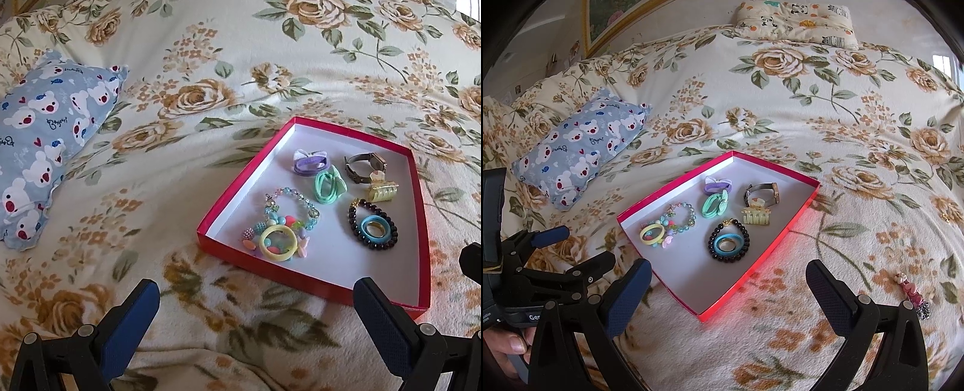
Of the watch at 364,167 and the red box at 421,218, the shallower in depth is the red box.
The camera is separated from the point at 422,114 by 439 millimeters.
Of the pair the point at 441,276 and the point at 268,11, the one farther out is the point at 268,11.
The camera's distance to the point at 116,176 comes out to 376 millimeters.
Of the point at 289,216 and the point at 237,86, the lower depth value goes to the point at 289,216.
